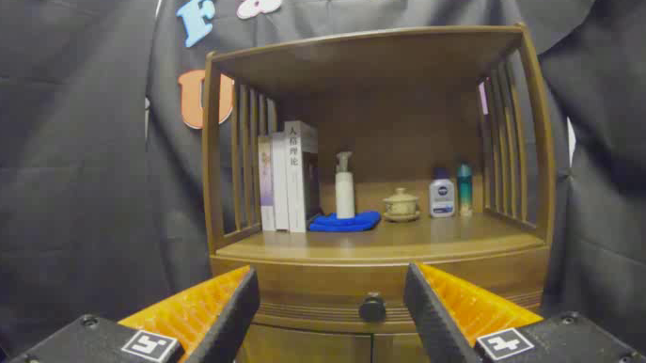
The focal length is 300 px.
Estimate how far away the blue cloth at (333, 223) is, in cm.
66.1
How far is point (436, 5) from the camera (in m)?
1.131
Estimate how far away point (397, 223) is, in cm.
67.5
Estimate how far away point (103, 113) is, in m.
0.936
